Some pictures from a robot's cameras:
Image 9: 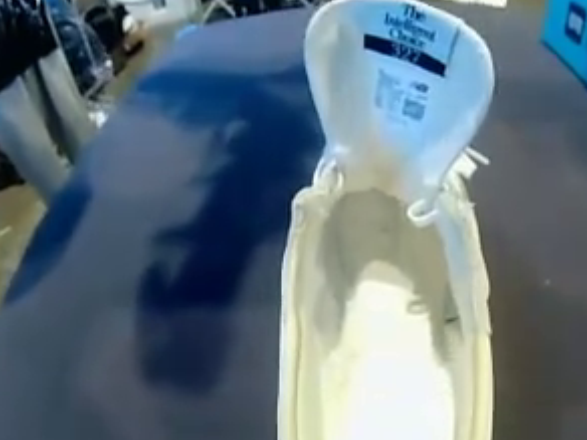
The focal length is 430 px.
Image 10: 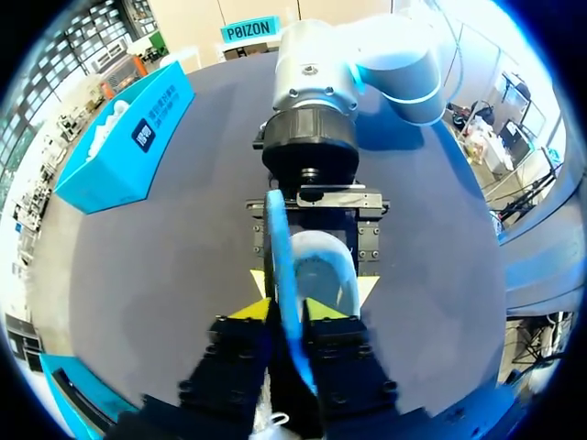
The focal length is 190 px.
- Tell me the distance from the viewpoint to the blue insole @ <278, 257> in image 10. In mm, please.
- Measured from the camera, the blue insole @ <278, 257> in image 10 is 97 mm away.
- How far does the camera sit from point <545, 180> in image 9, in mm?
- The camera sees point <545, 180> in image 9 at a depth of 311 mm.
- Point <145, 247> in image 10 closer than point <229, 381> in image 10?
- No
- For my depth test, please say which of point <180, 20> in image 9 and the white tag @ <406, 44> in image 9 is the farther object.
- Between point <180, 20> in image 9 and the white tag @ <406, 44> in image 9, the one lying at greater depth is point <180, 20> in image 9.
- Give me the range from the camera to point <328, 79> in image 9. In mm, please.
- Point <328, 79> in image 9 lies at roughly 161 mm from the camera.
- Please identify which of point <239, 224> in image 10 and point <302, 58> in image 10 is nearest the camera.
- Between point <302, 58> in image 10 and point <239, 224> in image 10, the nearer to the camera turns out to be point <302, 58> in image 10.
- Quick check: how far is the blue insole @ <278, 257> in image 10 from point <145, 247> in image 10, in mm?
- The distance from the blue insole @ <278, 257> in image 10 to point <145, 247> in image 10 is 276 mm.
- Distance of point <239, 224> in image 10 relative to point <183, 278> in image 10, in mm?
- distance from point <183, 278> in image 10 to point <239, 224> in image 10 is roughly 107 mm
